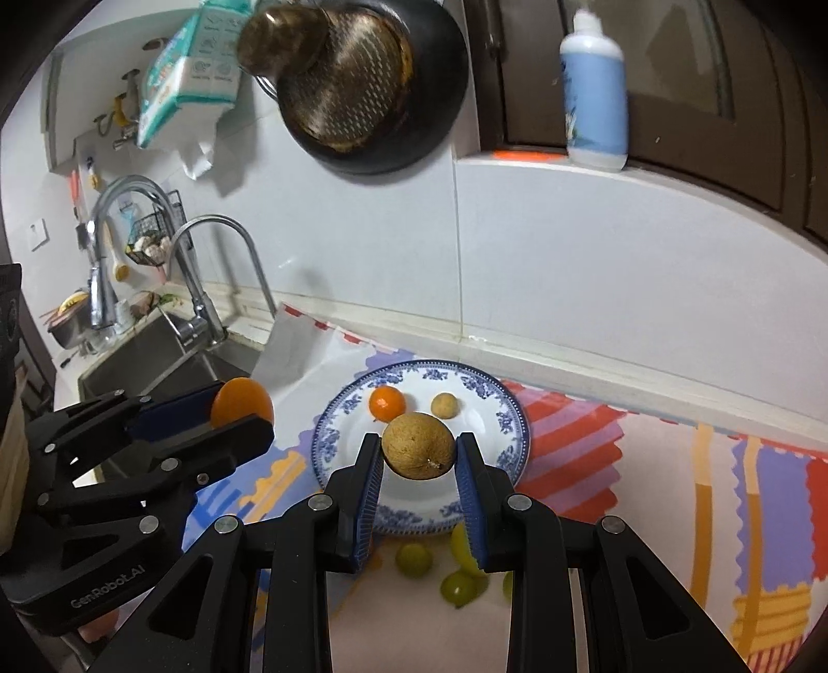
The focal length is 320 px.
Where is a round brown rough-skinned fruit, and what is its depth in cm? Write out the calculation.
Pixel: (418, 447)
Edge pixels: (382, 449), (454, 442)
Size in the image = √((454 − 382)² + (449 − 442)²) = 72 px
Real size ≈ 2.6 cm
Distance from the camera = focal length × real size ÷ size in the image = 320 × 2.6 ÷ 72 = 11.6 cm
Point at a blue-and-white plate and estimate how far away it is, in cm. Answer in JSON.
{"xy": [412, 508], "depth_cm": 25.0}
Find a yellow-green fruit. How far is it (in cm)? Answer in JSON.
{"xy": [461, 552], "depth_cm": 19.2}
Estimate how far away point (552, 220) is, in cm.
24.8
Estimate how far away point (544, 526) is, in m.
0.065
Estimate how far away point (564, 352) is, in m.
0.321
